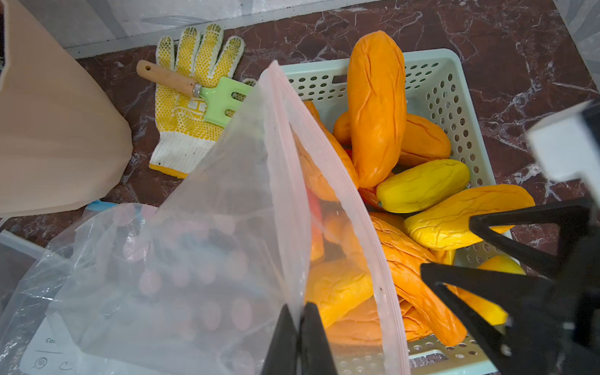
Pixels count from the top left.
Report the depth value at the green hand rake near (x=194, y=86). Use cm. Approximately 34 centimetres
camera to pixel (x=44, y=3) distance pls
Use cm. Approximately 31 centimetres
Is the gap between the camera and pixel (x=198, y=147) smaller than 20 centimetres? No
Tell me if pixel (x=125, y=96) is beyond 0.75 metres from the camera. No
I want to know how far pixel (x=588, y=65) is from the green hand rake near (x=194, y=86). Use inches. Approximately 29 inches
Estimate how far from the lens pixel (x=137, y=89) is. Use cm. Approximately 36 centimetres
